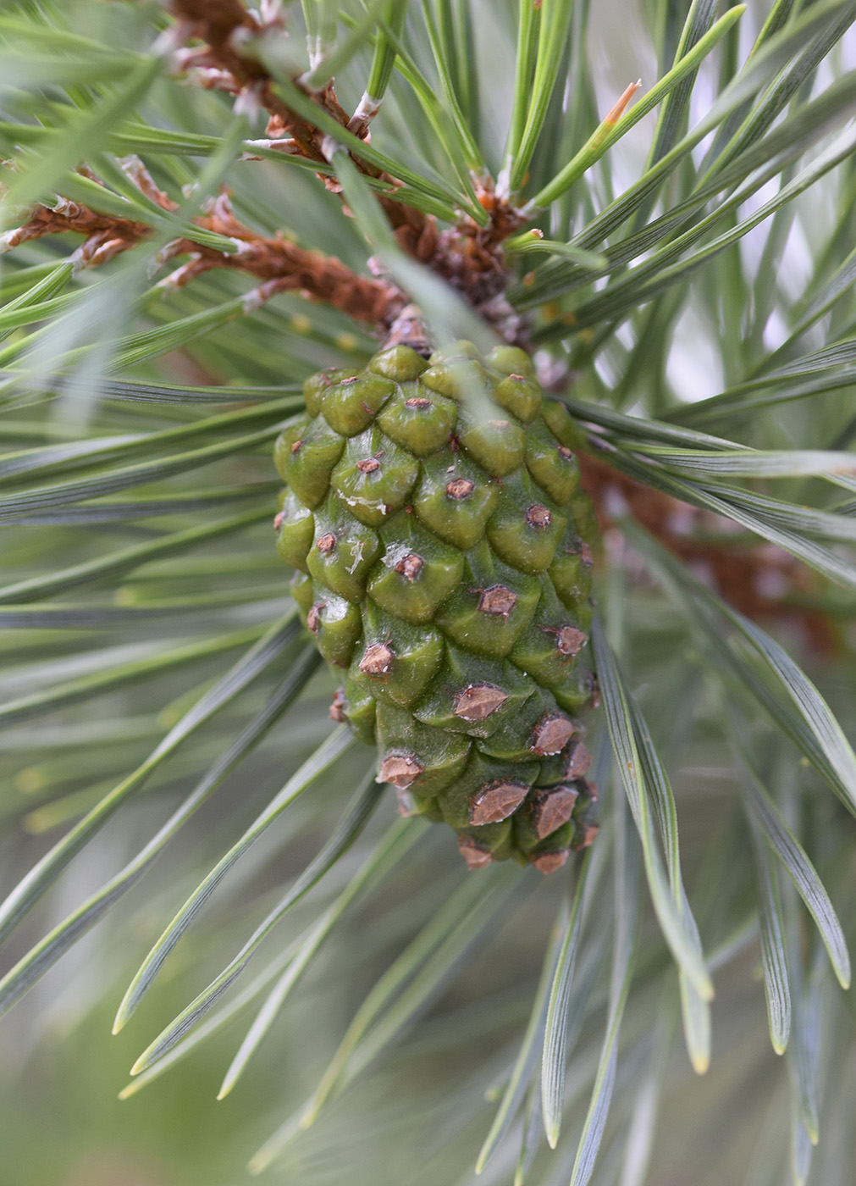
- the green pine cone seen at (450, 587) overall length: 4 cm.
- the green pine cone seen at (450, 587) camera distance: 10 cm.
